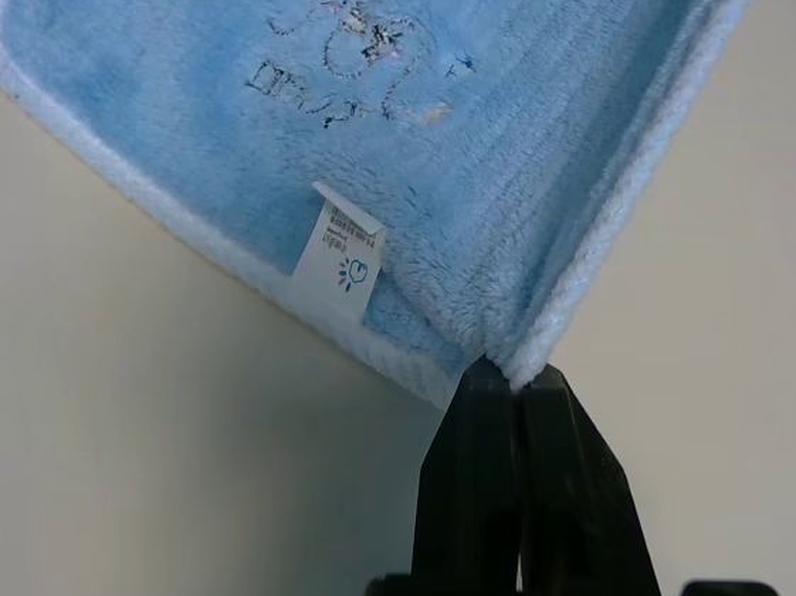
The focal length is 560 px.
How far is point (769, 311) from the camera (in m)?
0.174
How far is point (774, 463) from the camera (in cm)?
17.1
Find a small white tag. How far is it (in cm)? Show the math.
Pixel: (344, 251)
Opposite edges: (322, 301), (354, 205)
Size in the image = √((354 − 322)² + (301 − 205)²) = 101 px
Real size ≈ 2.5 cm
Distance from the camera = focal length × real size / size in the image = 560 × 2.5 / 101 = 13.9 cm
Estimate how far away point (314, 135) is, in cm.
14.8
